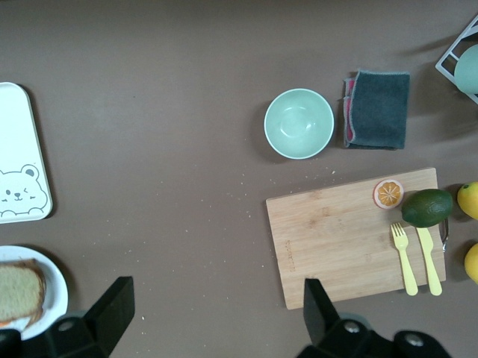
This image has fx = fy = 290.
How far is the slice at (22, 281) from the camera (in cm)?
56.0
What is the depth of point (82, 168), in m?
0.57
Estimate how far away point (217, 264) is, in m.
0.60
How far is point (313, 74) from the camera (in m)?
0.54
